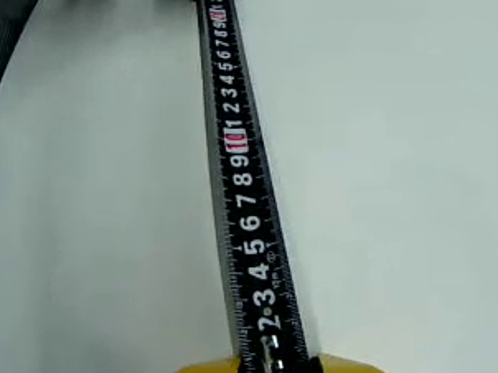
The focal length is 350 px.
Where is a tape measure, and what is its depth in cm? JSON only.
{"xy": [258, 276], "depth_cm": 12.6}
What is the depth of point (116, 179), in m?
0.163
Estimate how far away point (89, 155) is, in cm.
17.0
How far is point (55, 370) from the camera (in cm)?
12.4
